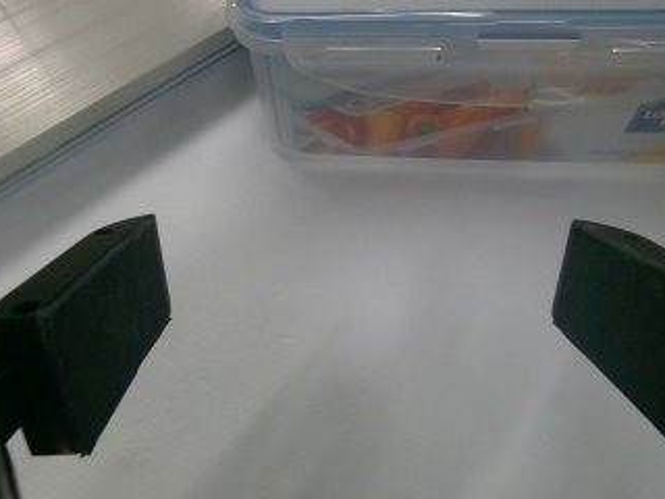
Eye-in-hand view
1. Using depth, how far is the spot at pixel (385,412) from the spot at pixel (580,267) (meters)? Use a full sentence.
The vector from the spot at pixel (385,412) to the spot at pixel (580,267) has a length of 0.074 meters.
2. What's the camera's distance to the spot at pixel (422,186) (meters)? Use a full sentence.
Seen from the camera, the spot at pixel (422,186) lies at a depth of 0.191 meters.
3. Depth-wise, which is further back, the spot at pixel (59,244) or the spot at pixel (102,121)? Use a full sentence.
Depth comparison of the spot at pixel (59,244) and the spot at pixel (102,121): the farther is the spot at pixel (102,121).
